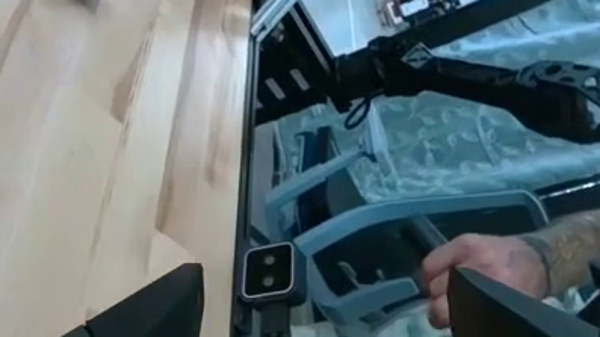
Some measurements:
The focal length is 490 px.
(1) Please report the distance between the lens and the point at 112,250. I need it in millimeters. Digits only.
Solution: 283
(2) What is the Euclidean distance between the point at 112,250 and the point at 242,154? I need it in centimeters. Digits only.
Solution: 20
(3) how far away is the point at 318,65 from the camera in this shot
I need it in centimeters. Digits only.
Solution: 73
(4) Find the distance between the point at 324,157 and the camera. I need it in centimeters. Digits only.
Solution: 146
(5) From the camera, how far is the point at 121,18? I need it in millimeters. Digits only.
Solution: 359
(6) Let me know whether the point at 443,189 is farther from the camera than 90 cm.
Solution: yes
